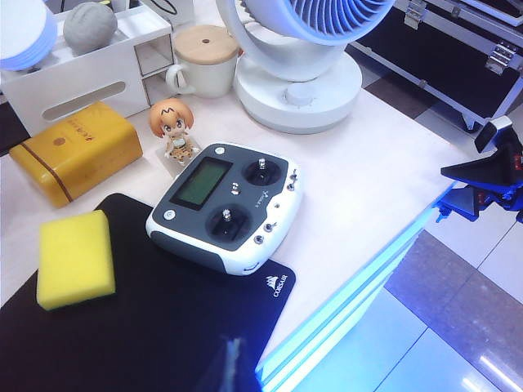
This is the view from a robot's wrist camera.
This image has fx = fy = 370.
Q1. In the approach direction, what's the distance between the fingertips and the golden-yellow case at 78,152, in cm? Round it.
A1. 37 cm

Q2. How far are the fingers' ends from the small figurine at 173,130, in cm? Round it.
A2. 42 cm

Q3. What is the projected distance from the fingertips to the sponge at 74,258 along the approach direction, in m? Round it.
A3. 0.25 m

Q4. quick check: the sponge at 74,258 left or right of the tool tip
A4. Left

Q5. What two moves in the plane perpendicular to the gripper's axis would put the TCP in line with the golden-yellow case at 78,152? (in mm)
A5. Left 232 mm, down 97 mm

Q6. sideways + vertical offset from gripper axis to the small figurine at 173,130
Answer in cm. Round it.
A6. Left 12 cm, down 8 cm

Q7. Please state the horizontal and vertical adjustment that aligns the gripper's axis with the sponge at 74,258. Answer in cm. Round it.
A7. Left 20 cm, down 17 cm

